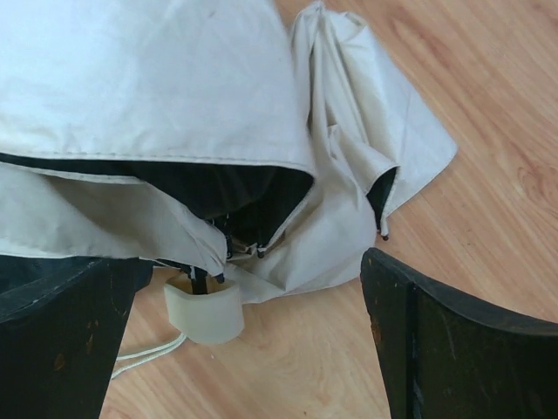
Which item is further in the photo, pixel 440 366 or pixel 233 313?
pixel 233 313

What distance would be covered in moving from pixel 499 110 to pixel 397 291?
0.637 feet

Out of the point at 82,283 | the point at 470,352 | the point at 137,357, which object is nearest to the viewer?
the point at 470,352

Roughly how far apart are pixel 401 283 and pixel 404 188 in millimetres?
132

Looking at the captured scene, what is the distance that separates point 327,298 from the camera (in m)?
0.227

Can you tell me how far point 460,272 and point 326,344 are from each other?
9.5 centimetres

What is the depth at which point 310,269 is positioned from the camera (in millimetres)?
198

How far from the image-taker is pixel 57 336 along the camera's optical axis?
9.1 centimetres

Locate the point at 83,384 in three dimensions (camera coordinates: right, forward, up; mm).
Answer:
(-56, 103, -50)

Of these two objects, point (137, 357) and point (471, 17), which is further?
point (471, 17)

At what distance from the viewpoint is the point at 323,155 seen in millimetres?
202

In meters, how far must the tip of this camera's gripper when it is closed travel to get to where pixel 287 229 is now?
0.053

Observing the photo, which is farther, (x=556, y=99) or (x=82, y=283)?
(x=556, y=99)

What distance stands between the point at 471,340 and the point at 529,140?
22.7cm

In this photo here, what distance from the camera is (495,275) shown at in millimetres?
240

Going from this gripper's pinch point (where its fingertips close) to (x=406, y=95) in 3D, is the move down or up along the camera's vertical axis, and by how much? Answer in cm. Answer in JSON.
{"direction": "up", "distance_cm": 8.4}

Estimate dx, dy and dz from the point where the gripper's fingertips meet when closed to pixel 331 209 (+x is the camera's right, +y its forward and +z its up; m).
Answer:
(0.039, 0.045, 0.017)

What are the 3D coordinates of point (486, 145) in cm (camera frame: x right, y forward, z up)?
(13.2, 24.2, 4.1)

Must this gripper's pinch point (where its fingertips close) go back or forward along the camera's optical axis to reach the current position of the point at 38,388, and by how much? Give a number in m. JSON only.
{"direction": "back", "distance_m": 0.066}

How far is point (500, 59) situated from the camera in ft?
0.806

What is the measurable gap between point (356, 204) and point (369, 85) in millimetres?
71

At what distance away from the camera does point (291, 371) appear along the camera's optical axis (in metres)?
0.223

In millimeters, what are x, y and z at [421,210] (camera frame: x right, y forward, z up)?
(88, 236, -1)

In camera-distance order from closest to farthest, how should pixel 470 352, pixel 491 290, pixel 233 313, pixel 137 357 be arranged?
1. pixel 470 352
2. pixel 233 313
3. pixel 137 357
4. pixel 491 290

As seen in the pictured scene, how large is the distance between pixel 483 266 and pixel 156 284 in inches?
7.92

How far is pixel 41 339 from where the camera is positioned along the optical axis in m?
0.084

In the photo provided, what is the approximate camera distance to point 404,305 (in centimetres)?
10.3
